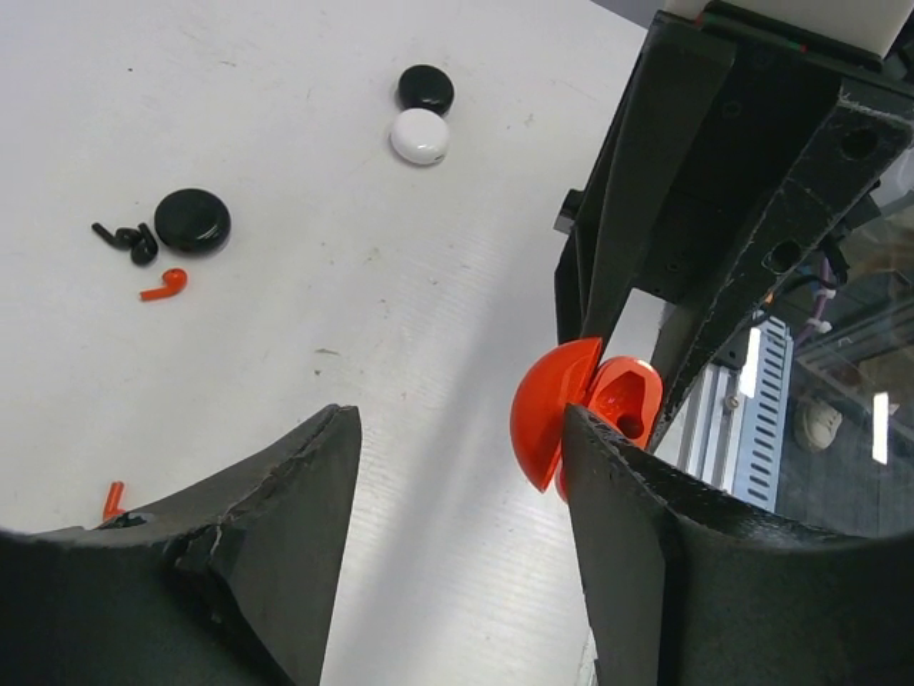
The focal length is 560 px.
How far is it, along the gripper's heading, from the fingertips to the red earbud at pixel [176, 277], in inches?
7.5 in.

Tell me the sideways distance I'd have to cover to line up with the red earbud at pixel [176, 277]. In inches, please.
Left 7.5 in.

